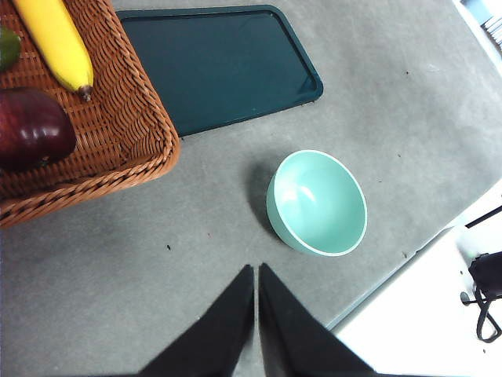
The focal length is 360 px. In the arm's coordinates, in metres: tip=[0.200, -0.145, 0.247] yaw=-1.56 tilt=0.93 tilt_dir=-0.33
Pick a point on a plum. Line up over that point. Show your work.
Plum: pixel (34, 128)
Spot straight below the gripper: (150, 340)
Error right in the image: about -0.116 m
Error up in the image: about 0.134 m
Image right, in the arm's axes = (cos(yaw), sin(yaw)) = (cos(-1.56), sin(-1.56)) = (0.011, -1.000)
Image up, in the arm's axes = (-sin(yaw), cos(yaw)) = (1.000, 0.011)
Move = error right * image right + error up * image up = -0.116 * (0.011, -1.000) + 0.134 * (1.000, 0.011) = (0.133, 0.117) m
Target = tip + move = (0.200, -0.145) + (0.133, 0.117) = (0.333, -0.028) m
Length of the move = sqrt(0.133^2 + 0.117^2) = 0.177 m
Lined up before the move (within 0.02 m)? 0.177 >= 0.02, so no
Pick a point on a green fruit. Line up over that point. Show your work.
Green fruit: pixel (9, 47)
Spot straight below the gripper: (150, 340)
Error right in the image: about -0.156 m
Error up in the image: about 0.212 m
Image right, in the arm's axes = (cos(yaw), sin(yaw)) = (cos(-1.56), sin(-1.56)) = (0.011, -1.000)
Image up, in the arm's axes = (-sin(yaw), cos(yaw)) = (1.000, 0.011)
Move = error right * image right + error up * image up = -0.156 * (0.011, -1.000) + 0.212 * (1.000, 0.011) = (0.210, 0.158) m
Target = tip + move = (0.200, -0.145) + (0.210, 0.158) = (0.410, 0.013) m
Length of the move = sqrt(0.210^2 + 0.158^2) = 0.263 m
Lined up before the move (within 0.02 m)? 0.263 >= 0.02, so no
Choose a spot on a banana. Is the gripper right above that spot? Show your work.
Banana: pixel (55, 40)
Spot straight below the gripper: (150, 340)
Error right in the image: about -0.126 m
Error up in the image: about 0.234 m
Image right, in the arm's axes = (cos(yaw), sin(yaw)) = (cos(-1.56), sin(-1.56)) = (0.011, -1.000)
Image up, in the arm's axes = (-sin(yaw), cos(yaw)) = (1.000, 0.011)
Move = error right * image right + error up * image up = -0.126 * (0.011, -1.000) + 0.234 * (1.000, 0.011) = (0.233, 0.129) m
Target = tip + move = (0.200, -0.145) + (0.233, 0.129) = (0.433, -0.016) m
Length of the move = sqrt(0.233^2 + 0.129^2) = 0.266 m
Lined up (within 0.02 m)? 0.266 >= 0.02, so no
